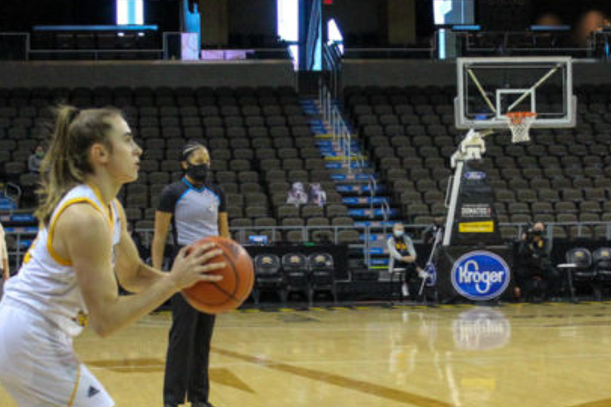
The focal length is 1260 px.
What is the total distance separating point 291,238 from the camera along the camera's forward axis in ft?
76.2

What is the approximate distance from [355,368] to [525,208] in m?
13.9

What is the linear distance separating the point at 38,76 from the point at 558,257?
14.0 m

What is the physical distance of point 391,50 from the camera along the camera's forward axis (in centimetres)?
3163

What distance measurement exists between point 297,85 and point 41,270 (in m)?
27.4

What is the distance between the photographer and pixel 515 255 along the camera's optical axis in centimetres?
2144

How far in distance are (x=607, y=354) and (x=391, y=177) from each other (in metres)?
14.5

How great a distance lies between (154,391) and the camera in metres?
9.92

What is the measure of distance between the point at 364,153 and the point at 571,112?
222 inches

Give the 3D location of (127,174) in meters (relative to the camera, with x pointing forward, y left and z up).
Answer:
(4.29, 0.59, 0.10)

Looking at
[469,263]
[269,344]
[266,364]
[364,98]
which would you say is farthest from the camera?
[364,98]

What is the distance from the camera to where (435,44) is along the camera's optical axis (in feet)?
105

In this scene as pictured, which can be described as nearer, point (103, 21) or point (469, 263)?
point (469, 263)

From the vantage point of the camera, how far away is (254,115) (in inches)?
1139

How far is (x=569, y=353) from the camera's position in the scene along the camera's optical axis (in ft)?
40.3

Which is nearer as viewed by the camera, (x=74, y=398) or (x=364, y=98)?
(x=74, y=398)

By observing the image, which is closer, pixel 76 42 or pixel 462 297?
pixel 462 297

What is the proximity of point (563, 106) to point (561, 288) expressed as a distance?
14.3ft

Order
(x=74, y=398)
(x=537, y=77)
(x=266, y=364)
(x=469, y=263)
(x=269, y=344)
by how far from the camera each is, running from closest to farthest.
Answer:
(x=74, y=398) → (x=266, y=364) → (x=269, y=344) → (x=469, y=263) → (x=537, y=77)

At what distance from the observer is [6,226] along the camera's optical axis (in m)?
25.4

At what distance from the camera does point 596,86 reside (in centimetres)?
3110

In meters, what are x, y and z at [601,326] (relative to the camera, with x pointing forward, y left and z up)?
(15.82, -3.77, -1.56)

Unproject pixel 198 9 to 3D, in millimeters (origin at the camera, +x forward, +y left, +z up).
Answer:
(33048, 2732, 4972)
